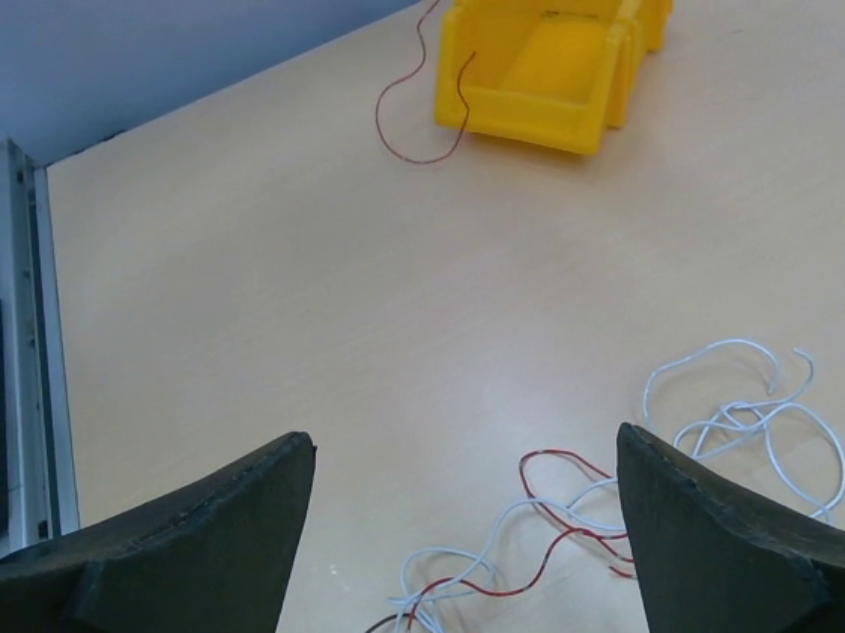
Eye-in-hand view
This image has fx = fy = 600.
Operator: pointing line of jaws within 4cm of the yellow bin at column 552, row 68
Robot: nope
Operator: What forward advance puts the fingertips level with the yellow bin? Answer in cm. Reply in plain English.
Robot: 38.7cm or so.
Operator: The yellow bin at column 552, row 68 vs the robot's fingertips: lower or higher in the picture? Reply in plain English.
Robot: In the picture, the yellow bin at column 552, row 68 appears higher than the robot's fingertips.
